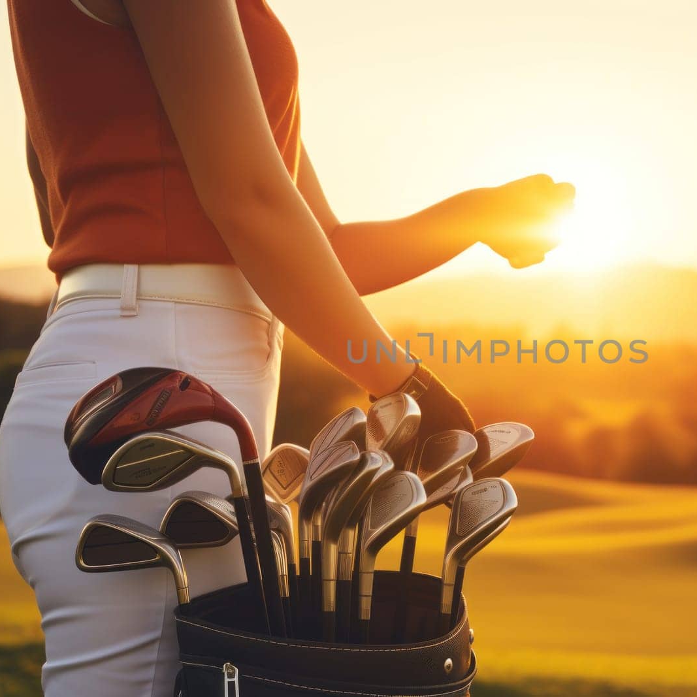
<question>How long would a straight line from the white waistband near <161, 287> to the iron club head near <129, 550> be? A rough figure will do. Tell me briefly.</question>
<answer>My estimate is 1ft.</answer>
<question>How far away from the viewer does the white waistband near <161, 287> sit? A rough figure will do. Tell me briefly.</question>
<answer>About 5ft.</answer>
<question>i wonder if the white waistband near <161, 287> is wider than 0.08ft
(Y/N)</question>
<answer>Y</answer>
